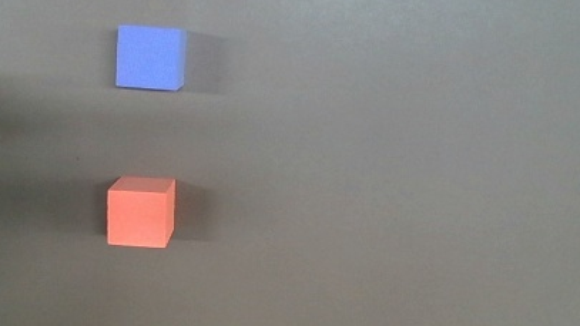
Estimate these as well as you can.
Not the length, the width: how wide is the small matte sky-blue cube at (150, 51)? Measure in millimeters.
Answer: 66 mm
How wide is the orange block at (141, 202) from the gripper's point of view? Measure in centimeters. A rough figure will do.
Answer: 7 cm
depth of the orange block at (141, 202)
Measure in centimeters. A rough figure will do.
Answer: 57 cm
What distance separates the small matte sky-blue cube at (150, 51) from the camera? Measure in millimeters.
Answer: 540 mm
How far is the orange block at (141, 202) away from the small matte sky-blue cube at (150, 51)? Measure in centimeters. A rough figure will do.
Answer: 15 cm
